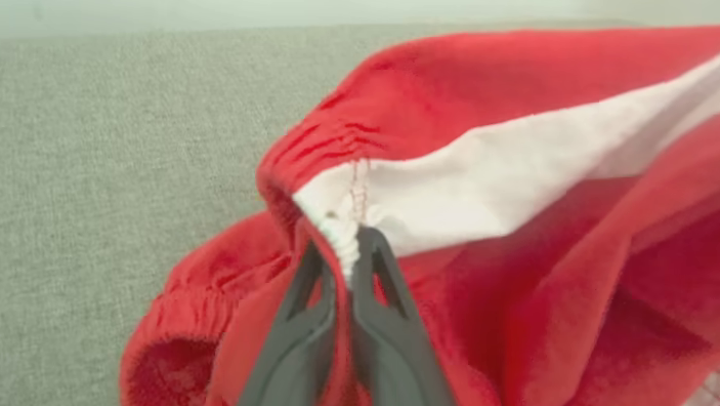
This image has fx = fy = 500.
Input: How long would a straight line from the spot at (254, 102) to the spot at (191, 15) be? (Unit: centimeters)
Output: 22.8 cm.
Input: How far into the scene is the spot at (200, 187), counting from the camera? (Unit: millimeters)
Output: 211 mm.
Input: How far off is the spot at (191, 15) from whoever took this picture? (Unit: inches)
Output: 17.1 in.
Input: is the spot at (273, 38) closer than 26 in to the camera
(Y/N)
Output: Y.
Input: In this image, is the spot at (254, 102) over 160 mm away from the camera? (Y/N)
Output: Y.
